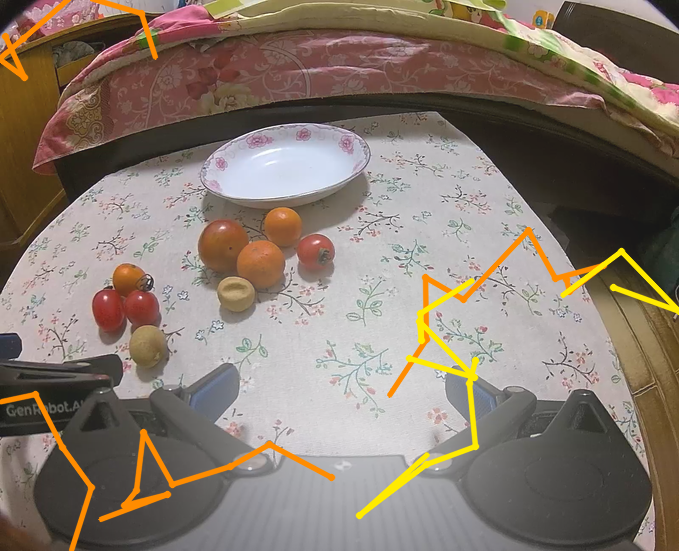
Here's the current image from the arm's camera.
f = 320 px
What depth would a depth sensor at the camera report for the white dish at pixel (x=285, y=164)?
0.344 m

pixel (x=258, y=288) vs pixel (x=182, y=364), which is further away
pixel (x=258, y=288)

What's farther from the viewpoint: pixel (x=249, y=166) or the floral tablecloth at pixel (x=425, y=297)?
pixel (x=249, y=166)

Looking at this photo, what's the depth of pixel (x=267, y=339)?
0.208 m

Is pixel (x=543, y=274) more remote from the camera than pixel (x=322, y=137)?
no

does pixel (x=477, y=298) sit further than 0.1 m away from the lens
yes

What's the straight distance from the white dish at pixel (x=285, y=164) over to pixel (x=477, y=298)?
0.259 m

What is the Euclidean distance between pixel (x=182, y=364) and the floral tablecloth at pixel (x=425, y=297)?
0.182 m

